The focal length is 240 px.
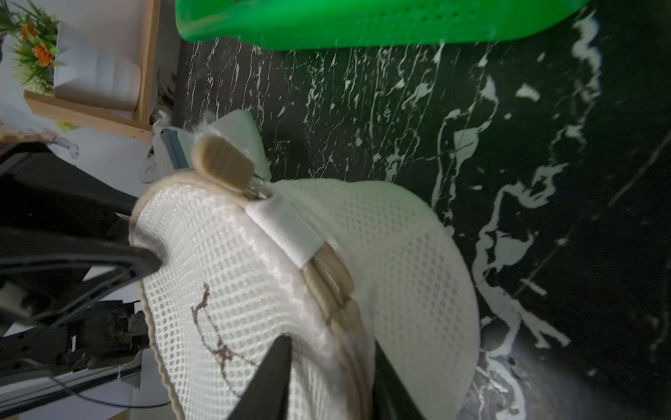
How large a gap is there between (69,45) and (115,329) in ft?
1.509

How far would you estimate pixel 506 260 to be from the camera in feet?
0.419

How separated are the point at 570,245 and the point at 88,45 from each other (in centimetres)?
69.7

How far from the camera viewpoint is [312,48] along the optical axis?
0.800 ft

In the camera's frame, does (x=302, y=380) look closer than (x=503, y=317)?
Yes

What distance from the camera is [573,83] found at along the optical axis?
0.376 ft

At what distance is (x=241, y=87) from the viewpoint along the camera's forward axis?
1.149 feet

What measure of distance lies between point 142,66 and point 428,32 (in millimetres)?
599

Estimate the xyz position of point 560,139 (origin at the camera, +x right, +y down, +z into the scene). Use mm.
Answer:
(117, -34, 117)

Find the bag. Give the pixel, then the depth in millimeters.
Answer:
(254, 272), 91 millimeters

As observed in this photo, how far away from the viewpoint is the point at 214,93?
0.417 metres

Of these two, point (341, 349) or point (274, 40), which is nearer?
point (341, 349)

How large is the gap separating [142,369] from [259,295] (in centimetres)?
80.7

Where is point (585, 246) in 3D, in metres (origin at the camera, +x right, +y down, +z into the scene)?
(0.121, 0.015, 0.109)

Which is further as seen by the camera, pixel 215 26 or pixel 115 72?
pixel 115 72

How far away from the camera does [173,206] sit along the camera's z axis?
0.119 m

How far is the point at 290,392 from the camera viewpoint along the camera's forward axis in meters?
0.081

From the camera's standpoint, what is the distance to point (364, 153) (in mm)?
195
